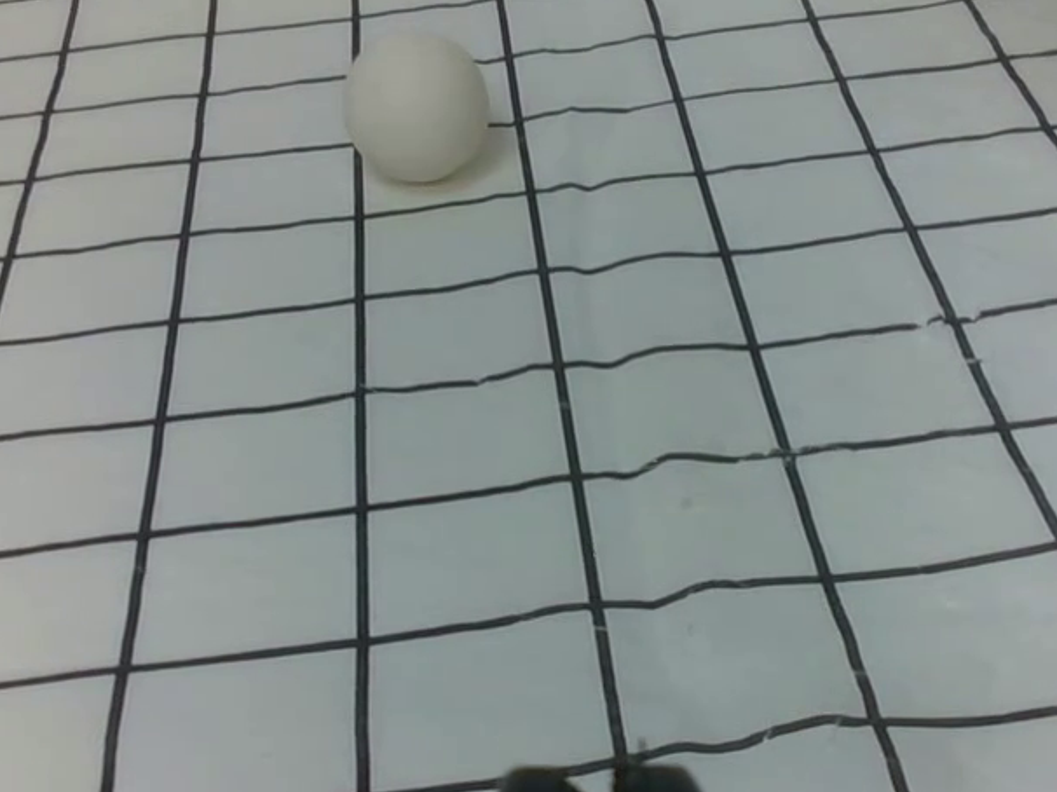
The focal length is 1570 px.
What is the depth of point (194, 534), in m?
0.340
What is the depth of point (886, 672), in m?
0.297
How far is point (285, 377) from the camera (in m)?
0.377
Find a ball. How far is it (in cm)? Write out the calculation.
Location: (419, 107)
Endpoints: (416, 32), (416, 182)
Size in pixels = 182 - 32 = 150 px
Real size ≈ 4.0 cm
Distance from the camera = focal length × real size / size in pixels = 1570 × 4.0 / 150 = 41.9 cm
